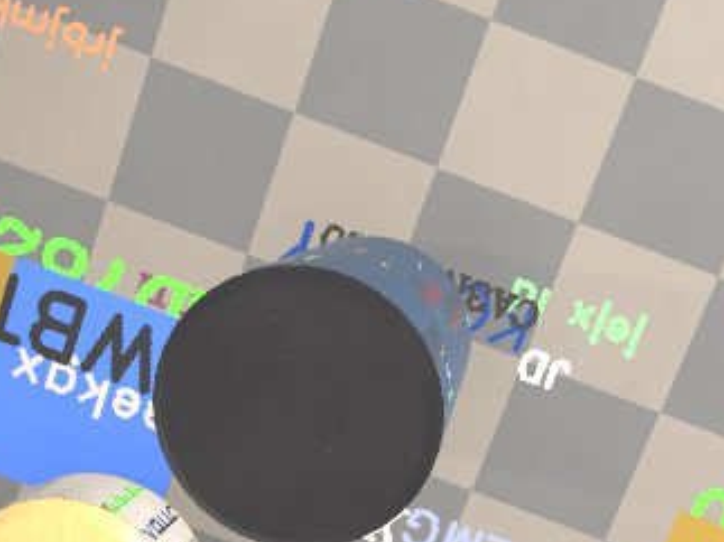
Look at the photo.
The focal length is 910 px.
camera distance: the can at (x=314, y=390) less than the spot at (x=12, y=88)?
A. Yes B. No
A. Yes
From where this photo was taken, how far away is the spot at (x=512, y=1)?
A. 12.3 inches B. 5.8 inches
A. 12.3 inches
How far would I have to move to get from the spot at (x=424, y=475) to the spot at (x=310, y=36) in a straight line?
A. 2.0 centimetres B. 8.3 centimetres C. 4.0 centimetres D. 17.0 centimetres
D. 17.0 centimetres
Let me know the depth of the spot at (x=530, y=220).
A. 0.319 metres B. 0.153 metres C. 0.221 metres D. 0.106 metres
A. 0.319 metres
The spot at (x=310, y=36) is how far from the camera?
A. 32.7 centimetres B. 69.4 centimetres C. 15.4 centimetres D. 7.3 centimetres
A. 32.7 centimetres
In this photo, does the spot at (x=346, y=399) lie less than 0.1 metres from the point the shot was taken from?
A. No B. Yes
A. No
